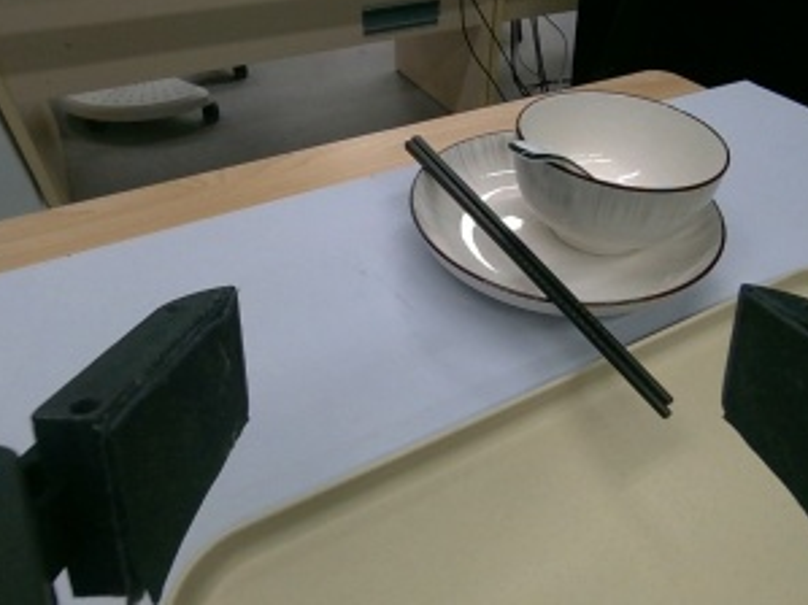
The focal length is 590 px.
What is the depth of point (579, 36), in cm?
150.4
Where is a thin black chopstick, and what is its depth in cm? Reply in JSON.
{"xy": [641, 382], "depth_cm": 23.6}
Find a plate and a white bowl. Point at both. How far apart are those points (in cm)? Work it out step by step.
Plate: at (617, 284), depth ≈ 32.4 cm
White bowl: at (652, 155), depth ≈ 35.6 cm
Offset across the image ≈ 8.5 cm
Depth offset = 35.6 − 32.4 = 3.2 cm
Total distance = √(offset across the image² + depth offset²) = √(8.5² + 3.2²) = 9.1 cm
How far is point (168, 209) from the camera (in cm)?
42.6
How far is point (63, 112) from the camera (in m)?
1.72
